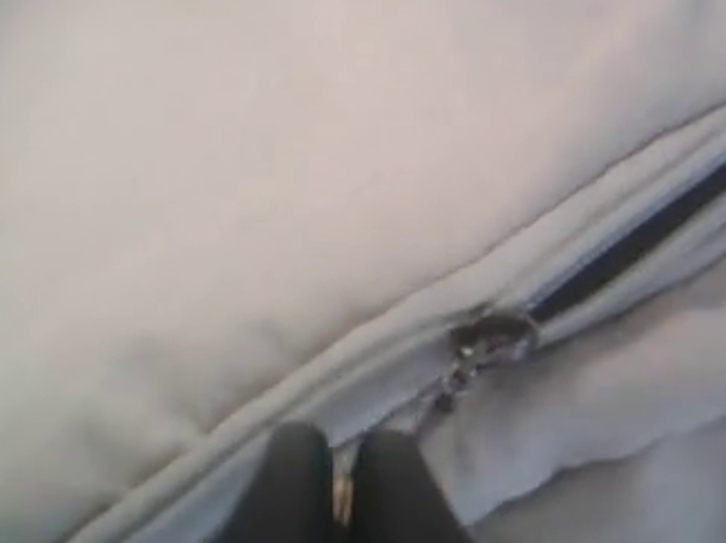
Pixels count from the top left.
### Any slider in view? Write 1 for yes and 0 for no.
1

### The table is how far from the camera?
not in this picture

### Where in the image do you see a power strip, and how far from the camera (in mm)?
power strip not found

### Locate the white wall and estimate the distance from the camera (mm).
not in frame

